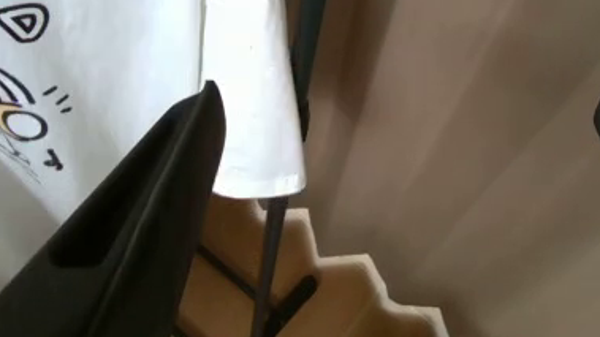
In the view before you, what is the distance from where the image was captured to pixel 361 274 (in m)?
1.256

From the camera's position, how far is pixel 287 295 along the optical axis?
1213mm

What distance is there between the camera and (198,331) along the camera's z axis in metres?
1.141

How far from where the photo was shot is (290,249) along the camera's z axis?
4.137ft

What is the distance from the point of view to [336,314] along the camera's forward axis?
1195 mm
